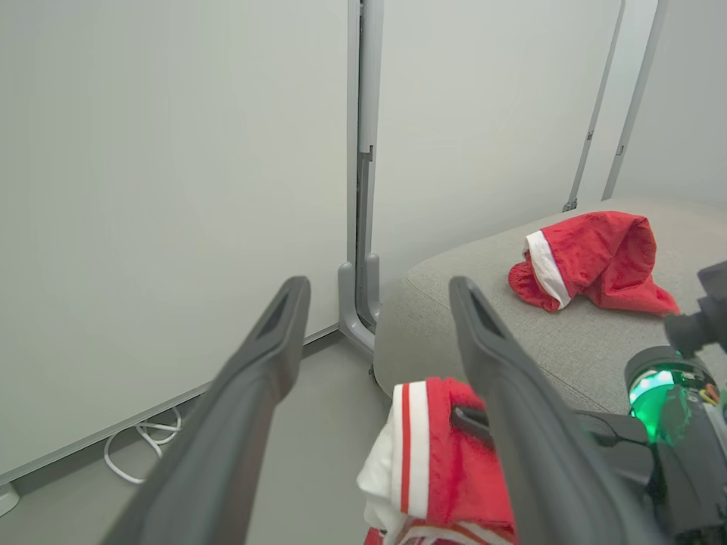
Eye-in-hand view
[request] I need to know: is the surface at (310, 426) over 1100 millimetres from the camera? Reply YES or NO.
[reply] NO
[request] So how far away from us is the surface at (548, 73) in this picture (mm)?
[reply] 1040 millimetres
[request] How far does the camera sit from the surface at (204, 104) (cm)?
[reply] 55.6 centimetres
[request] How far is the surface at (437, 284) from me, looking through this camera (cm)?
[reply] 57.7 centimetres
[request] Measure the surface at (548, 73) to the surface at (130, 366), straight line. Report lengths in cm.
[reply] 127.6 centimetres
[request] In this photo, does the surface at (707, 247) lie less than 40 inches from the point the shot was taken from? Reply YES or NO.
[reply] YES
